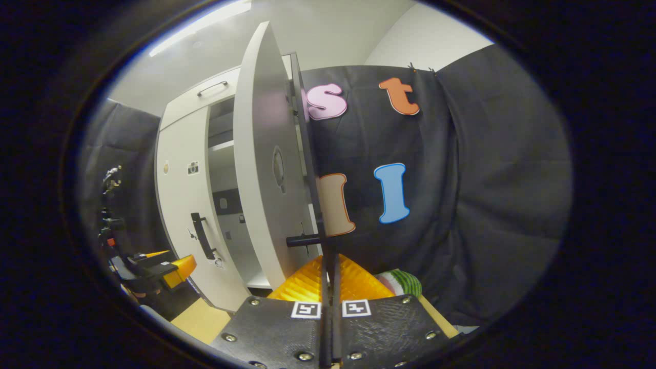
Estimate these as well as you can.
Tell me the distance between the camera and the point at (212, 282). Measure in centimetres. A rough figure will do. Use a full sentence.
The range from the camera to the point at (212, 282) is 36 cm.

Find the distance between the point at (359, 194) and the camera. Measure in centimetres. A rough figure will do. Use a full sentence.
From where the picture was taken, the point at (359, 194) is about 75 cm away.

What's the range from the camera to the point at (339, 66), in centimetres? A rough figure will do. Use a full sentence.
The distance from the camera to the point at (339, 66) comes out to 68 cm.

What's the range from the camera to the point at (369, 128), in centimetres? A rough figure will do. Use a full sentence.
The range from the camera to the point at (369, 128) is 72 cm.

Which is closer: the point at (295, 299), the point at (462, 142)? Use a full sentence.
In the depth comparison of the point at (295, 299) and the point at (462, 142), the closer one is the point at (295, 299).

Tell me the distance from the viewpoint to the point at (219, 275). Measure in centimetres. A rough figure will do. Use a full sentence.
From the viewpoint of this photo, the point at (219, 275) is 36 cm away.

